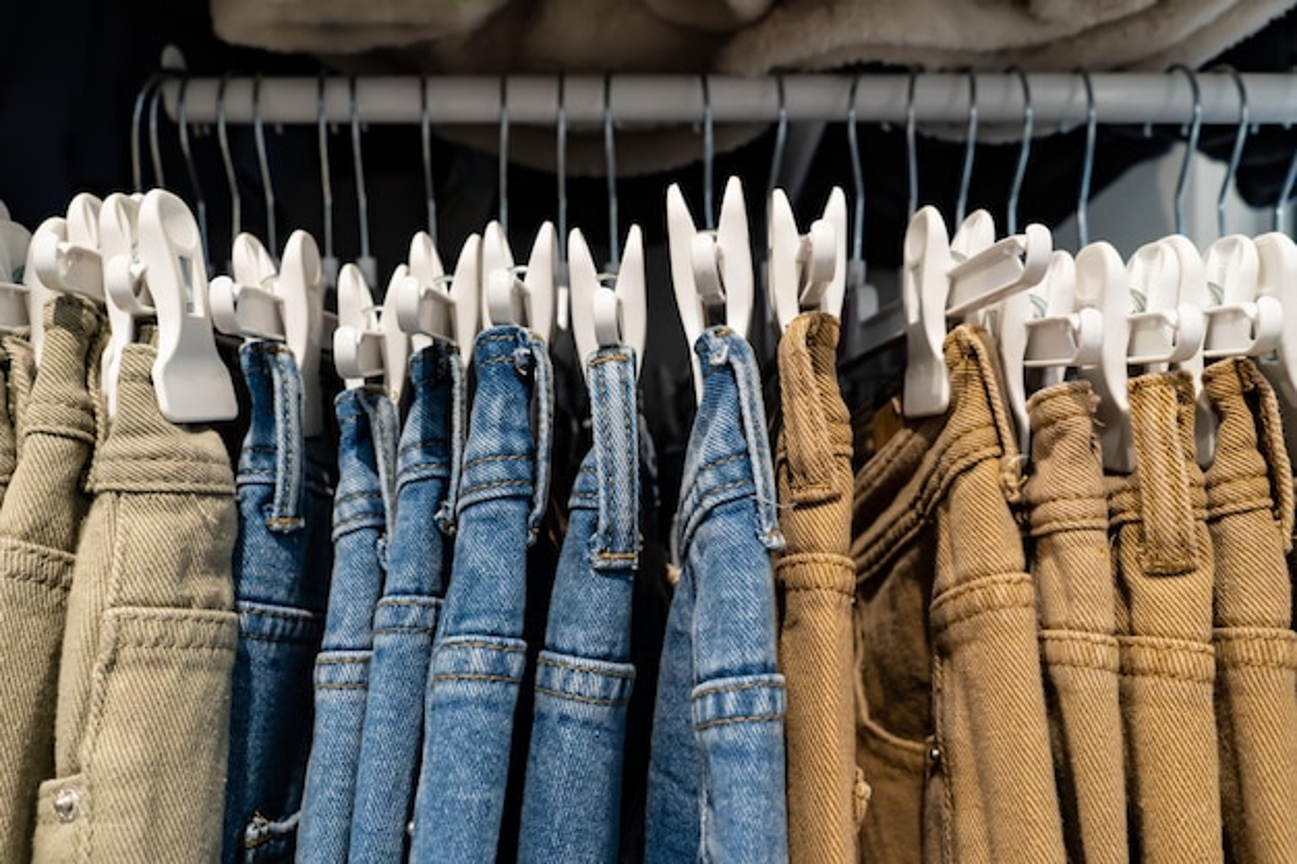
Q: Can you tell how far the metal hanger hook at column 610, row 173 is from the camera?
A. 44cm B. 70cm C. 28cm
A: A
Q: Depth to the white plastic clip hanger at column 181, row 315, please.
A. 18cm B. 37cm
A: B
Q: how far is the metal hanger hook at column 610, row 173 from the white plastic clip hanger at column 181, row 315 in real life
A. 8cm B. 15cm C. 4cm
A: B
